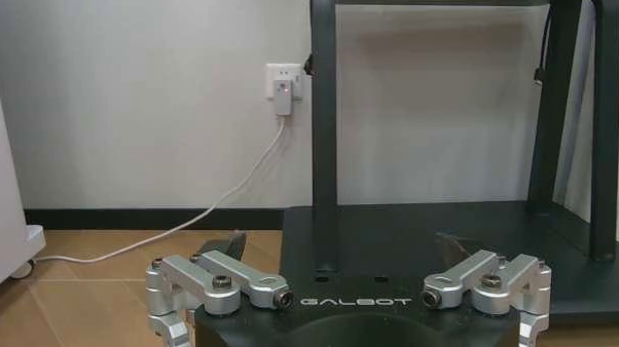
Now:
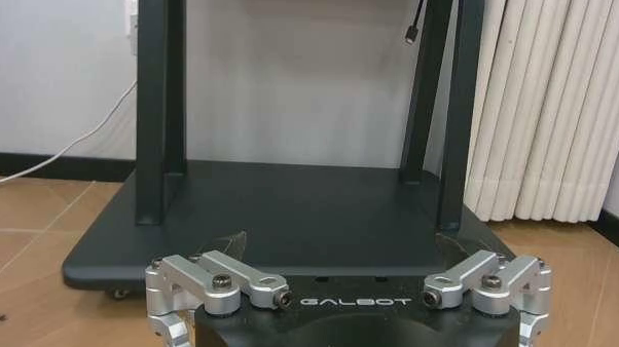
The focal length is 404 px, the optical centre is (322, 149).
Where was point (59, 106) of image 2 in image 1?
[210, 165]
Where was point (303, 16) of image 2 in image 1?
[425, 67]
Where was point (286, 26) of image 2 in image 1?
[409, 76]
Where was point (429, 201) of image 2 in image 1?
[569, 232]
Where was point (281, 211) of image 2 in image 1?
[436, 251]
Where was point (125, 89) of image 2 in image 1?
[268, 146]
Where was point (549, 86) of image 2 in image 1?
out of view
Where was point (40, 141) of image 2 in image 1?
[193, 196]
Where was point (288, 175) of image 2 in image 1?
[422, 214]
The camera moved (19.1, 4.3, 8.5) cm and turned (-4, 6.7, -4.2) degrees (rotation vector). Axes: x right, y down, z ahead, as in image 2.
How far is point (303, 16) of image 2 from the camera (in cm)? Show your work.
In image 1: (425, 67)
Lens distortion: small
Without the rotation = (425, 67) rotated by (4, -6.7, 4.2) degrees = (384, 46)
Parallax in x = 384 - 303 = 81 px
Pixels from centre = 384 - 322 = 62 px
Depth = (focal length * move right - pixels from centre * move ahead) / parallax = (404 * 19.1 - 62 * 8.5) / 81 = (7716.4 - 527) / 81 = 7189.4 / 81 = 88.8 cm
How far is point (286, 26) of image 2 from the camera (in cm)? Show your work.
In image 1: (409, 76)
Lens distortion: small
Without the rotation = (409, 76) rotated by (4, -6.7, 4.2) degrees = (368, 53)
Parallax in x = 368 - 286 = 82 px
Pixels from centre = 368 - 322 = 46 px
Depth = (focal length * move right - pixels from centre * move ahead) / parallax = (404 * 19.1 - 46 * 8.5) / 82 = (7716.4 - 391) / 82 = 7325.4 / 82 = 89.3 cm
